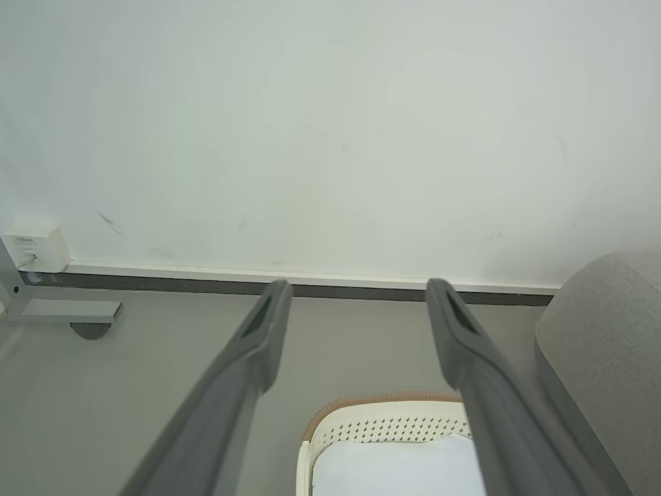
Is point (466,479) nearer to the point the photo was taken from than point (61,291)?
[a] Yes
[b] No
=> [a]
For this image, determine the depth of point (147,286).
[a] 80.1 cm
[b] 36.9 cm
=> [a]
Point (648,313) vs point (609,210): is the first one nearer the camera?
[a] No
[b] Yes
=> [b]
